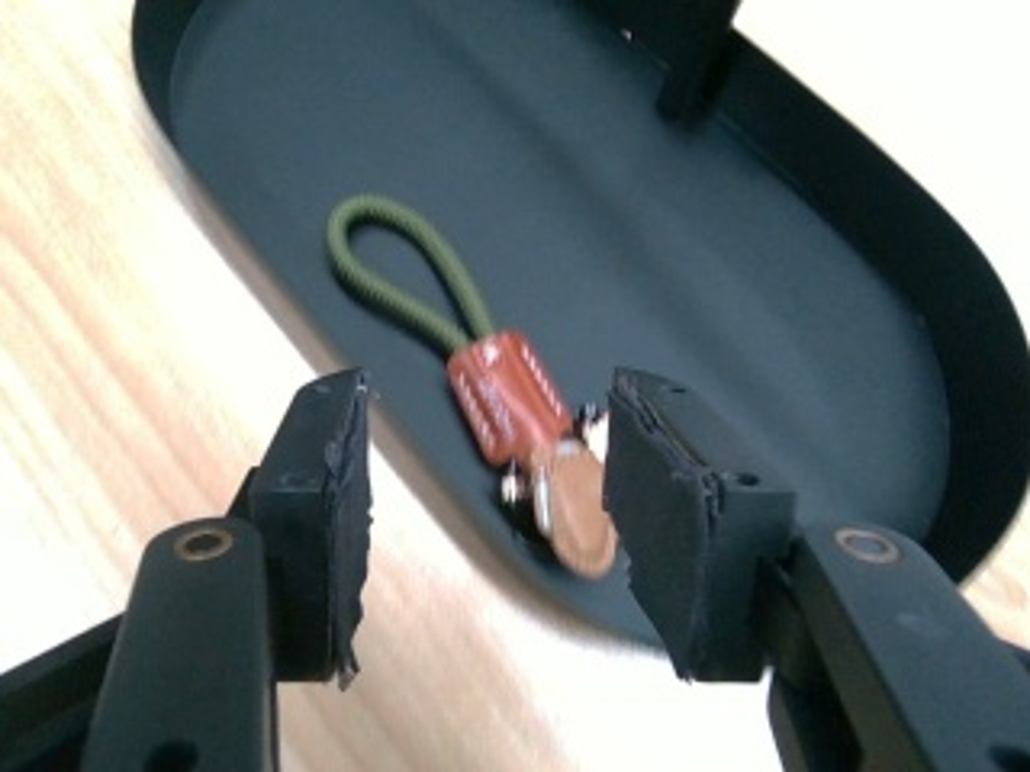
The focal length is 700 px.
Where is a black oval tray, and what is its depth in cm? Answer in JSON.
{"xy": [709, 249], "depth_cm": 21.6}
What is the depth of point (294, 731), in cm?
18.0
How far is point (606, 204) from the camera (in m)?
0.222
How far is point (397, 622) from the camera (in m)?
0.187
